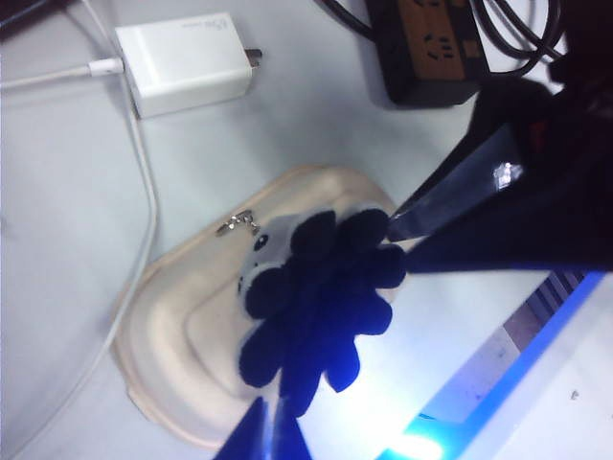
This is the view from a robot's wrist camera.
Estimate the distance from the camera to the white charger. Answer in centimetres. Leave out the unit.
24.6
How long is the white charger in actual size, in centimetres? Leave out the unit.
6.8
